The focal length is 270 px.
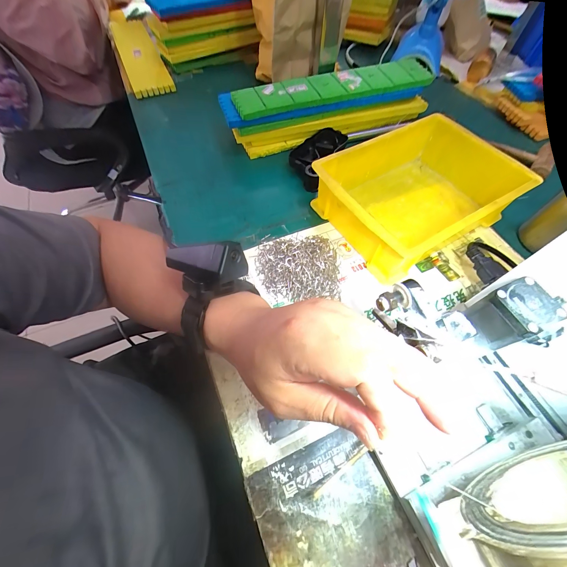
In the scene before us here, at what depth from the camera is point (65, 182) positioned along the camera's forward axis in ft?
2.990

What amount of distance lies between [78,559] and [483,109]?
2.842ft

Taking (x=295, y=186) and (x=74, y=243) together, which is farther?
(x=295, y=186)

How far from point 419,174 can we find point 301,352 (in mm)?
427

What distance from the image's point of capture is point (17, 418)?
0.188 meters

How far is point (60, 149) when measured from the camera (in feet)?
2.780

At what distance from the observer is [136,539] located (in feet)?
0.729

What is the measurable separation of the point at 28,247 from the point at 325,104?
43.7 cm

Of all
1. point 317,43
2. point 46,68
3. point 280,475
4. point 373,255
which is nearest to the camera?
point 280,475

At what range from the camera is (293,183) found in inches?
16.63

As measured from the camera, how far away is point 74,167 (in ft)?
2.924

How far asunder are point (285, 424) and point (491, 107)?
707 millimetres

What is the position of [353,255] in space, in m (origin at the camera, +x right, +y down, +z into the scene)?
(0.095, -0.038, 0.364)

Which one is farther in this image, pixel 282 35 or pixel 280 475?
pixel 282 35

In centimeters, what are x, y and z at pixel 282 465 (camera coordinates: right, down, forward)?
(-0.1, 16.7, 24.5)

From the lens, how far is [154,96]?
53.3 cm

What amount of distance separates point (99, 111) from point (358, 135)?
81.5 centimetres

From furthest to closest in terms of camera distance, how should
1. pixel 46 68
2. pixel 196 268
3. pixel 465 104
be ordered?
pixel 46 68 → pixel 465 104 → pixel 196 268

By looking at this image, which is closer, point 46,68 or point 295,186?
point 295,186

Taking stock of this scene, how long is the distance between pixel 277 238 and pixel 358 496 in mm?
294

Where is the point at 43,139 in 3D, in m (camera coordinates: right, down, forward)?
(-0.738, -0.444, 0.819)

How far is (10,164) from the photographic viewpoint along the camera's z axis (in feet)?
2.666

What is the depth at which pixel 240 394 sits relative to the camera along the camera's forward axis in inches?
10.83
